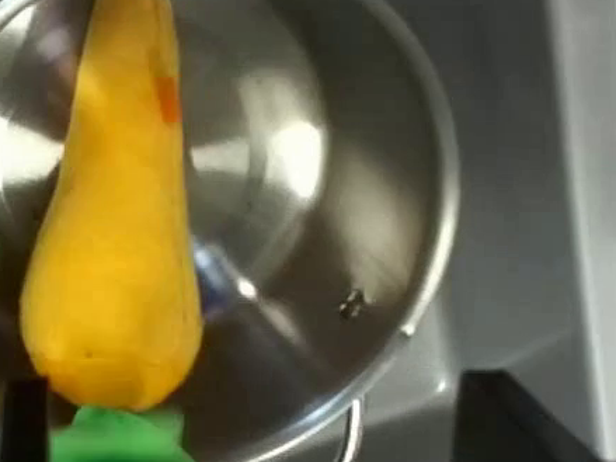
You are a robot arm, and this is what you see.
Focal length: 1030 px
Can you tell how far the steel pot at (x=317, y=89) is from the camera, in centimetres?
approx. 28.5 centimetres
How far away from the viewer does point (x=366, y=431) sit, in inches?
approx. 14.3 inches
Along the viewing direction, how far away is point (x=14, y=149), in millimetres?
approx. 263 millimetres
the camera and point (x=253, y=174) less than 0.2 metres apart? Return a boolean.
false
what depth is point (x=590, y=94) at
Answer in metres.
approx. 0.286 metres
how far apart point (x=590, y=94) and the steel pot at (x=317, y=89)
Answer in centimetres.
approx. 6.8 centimetres
